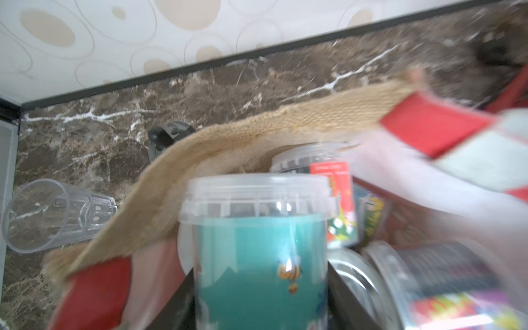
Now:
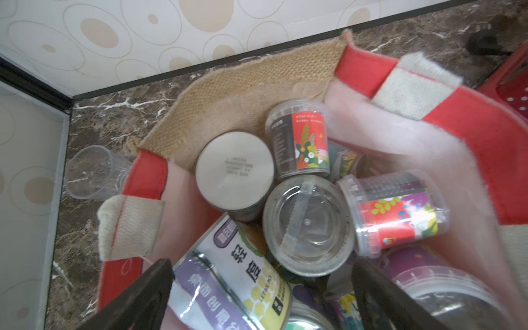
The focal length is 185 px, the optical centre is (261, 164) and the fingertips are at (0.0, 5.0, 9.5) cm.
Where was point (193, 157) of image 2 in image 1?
[172, 224]
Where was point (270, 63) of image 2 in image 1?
[291, 113]
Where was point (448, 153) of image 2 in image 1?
[524, 227]
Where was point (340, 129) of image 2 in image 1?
[364, 170]
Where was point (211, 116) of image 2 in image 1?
[197, 172]
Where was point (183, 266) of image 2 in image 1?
out of view
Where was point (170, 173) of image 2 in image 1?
[135, 271]
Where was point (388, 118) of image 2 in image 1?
[446, 180]
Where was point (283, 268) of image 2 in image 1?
out of view
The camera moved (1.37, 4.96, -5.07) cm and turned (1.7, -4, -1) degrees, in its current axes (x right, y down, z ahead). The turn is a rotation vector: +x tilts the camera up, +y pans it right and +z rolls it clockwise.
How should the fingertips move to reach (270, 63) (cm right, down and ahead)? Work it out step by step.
Match in image 1: (291, 113)
Lens distortion: small, but non-square pixels can throw off triangulation
Depth by eye ≈ 13.5 cm
Right of the camera ≈ 0.6 cm
Down from the camera ≈ -6.9 cm
Offset = (right, down, depth) - fingertips = (0.6, -6.9, 13.5) - (0.0, 5.0, 9.5) = (0.6, -11.9, 4.0) cm
Between the fingers? no
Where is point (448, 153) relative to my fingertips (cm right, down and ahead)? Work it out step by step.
Match in image 1: (524, 227)
Lens distortion: small
Corrected for the turn = (524, 227) rotated by (-1.7, 4, 1) degrees = (570, 246)
Disparity in x = 570 - 448 = 122 px
Pixels from centre = 570 - 261 = 309 px
Depth = (focal length × move right - pixels from centre × move ahead) / disparity = (185 × 1.37 - 309 × (-5.07)) / 122 = (253.45 - (-1566.63)) / 122 = 1820.08 / 122 = 14.9 cm
Right of the camera = (x - centre x) × depth / focal length = (448 - 261) × 14.9 / 185 = 15.1 cm
Down from the camera = (y - centre y) × depth / focal length = (153 - 164) × 14.9 / 185 = -0.9 cm
Offset = (right, down, depth) - fingertips = (15.1, -0.9, 14.9) - (0.0, 5.0, 9.5) = (15.1, -5.9, 5.4) cm
Between the fingers? no
